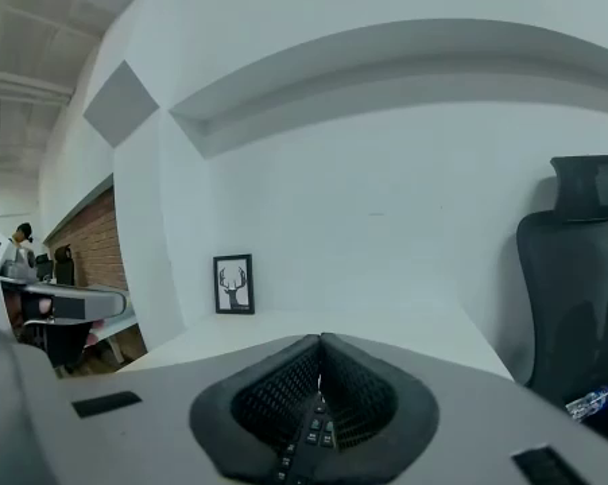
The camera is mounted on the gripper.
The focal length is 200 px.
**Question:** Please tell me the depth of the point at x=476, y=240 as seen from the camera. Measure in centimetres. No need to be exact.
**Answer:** 43 centimetres

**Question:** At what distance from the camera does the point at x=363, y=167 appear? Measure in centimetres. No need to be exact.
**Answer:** 51 centimetres

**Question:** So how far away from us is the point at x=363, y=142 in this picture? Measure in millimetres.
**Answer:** 498 millimetres

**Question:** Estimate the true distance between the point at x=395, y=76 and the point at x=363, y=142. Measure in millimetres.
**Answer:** 222 millimetres

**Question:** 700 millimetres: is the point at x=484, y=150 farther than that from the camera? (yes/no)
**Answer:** no

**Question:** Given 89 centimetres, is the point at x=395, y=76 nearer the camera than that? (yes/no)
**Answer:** yes

